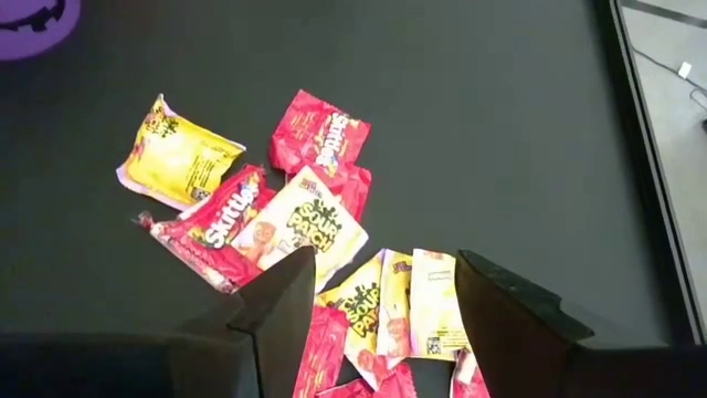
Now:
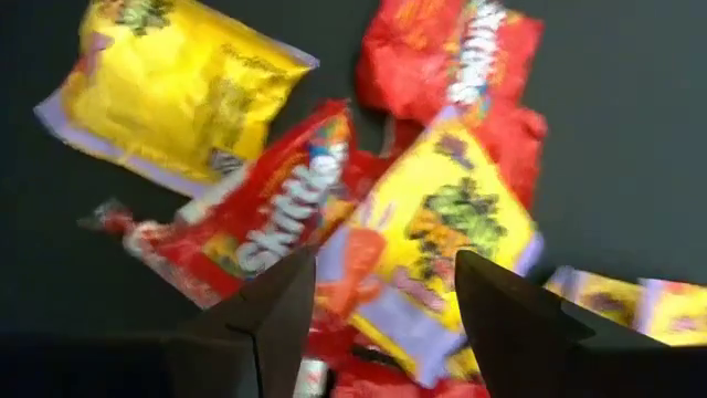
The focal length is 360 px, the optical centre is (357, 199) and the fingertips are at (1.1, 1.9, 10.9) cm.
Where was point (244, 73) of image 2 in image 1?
[211, 153]
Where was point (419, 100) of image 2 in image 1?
[299, 164]
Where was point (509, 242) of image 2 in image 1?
[343, 232]
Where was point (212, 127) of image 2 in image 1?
[195, 178]
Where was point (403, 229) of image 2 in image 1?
[285, 223]
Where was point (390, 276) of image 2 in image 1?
[278, 244]
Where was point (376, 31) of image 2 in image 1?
[279, 132]
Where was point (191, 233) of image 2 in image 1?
[183, 225]
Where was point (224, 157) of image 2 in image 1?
[199, 192]
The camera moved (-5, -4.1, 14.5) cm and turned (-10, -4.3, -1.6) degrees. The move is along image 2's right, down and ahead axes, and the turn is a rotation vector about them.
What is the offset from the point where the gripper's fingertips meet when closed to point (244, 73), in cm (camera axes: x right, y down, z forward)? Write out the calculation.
In image 1: (211, 153)
Lens distortion: small, but the parallax is too slight for a reliable depth
Estimated depth ≈ 12.7 cm
Right of the camera = (x - centre x) × depth / focal length = (244 - 357) × 12.7 / 360 = -4.0 cm
Down from the camera = (y - centre y) × depth / focal length = (73 - 199) × 12.7 / 360 = -4.4 cm
From the fingertips = (right, down, depth) - fingertips = (-4.0, -4.4, 12.7) - (1.1, 1.9, 10.9) = (-5.1, -6.3, 1.8) cm
Would the fingertips close on that exact spot? no
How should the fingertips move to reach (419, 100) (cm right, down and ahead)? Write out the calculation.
In image 1: (299, 164)
Lens distortion: small
Without the rotation = (299, 164) rotated by (10, 4.3, 1.6) degrees = (327, 98)
Parallax in x = 327 - 419 = -92 px
Pixels from centre = 327 - 357 = -30 px
Depth = (focal length × move right - pixels from centre × move ahead) / parallax = (360 × (-5) - (-30) × 14.5) / (-92) = (-1800 - (-435)) / (-92) = -1365 / (-92) = 14.8 cm
Right of the camera = (x - centre x) × depth / focal length = (419 - 357) × 14.8 / 360 = 2.5 cm
Down from the camera = (y - centre y) × depth / focal length = (100 - 199) × 14.8 / 360 = -4.1 cm
From the fingertips = (right, down, depth) - fingertips = (2.5, -4.1, 14.8) - (1.1, 1.9, 10.9) = (1.4, -6.0, 3.9) cm
Would the fingertips close on that exact spot? no
